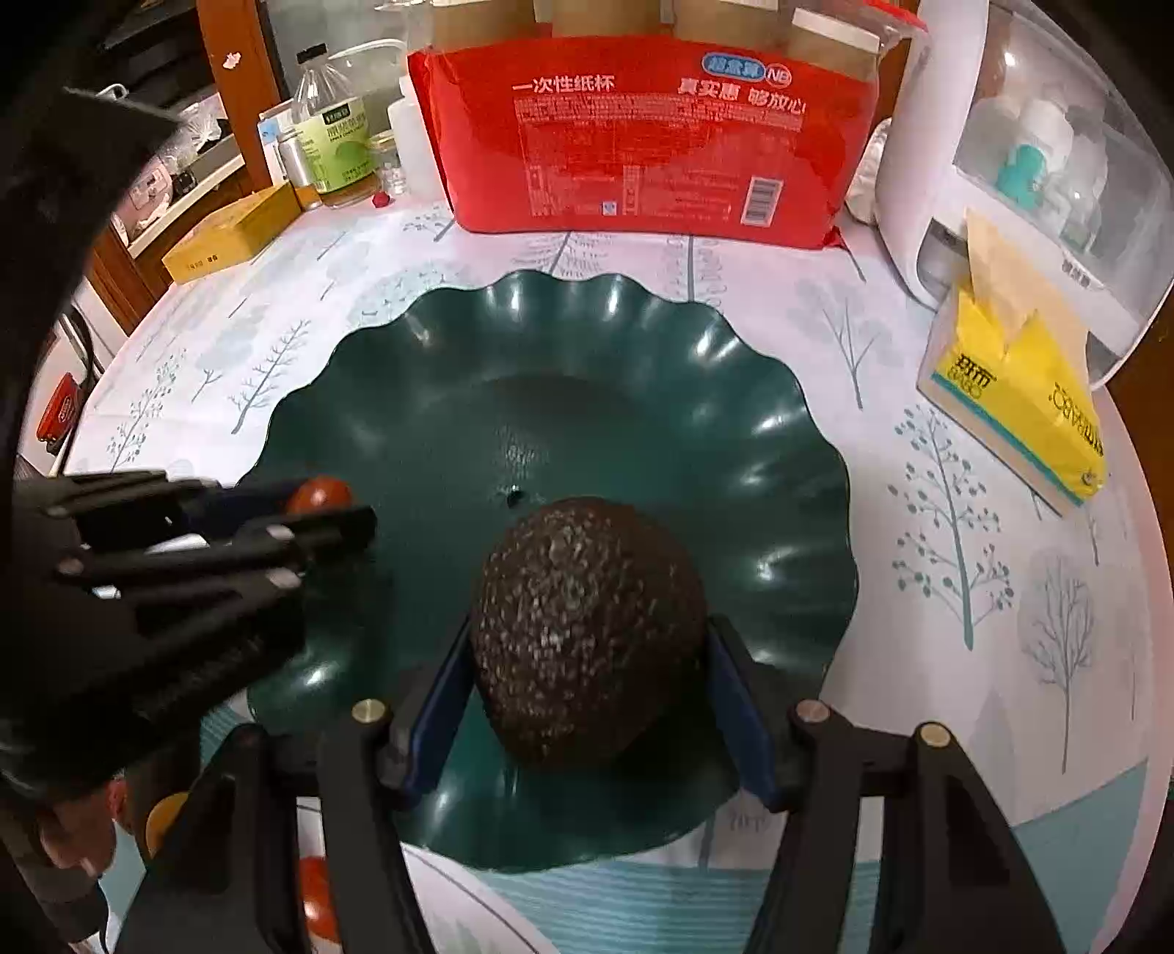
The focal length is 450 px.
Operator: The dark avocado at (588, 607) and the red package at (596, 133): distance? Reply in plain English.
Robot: Around 0.256 m, point to point.
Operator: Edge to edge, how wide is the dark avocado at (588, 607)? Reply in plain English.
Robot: 0.052 m wide.
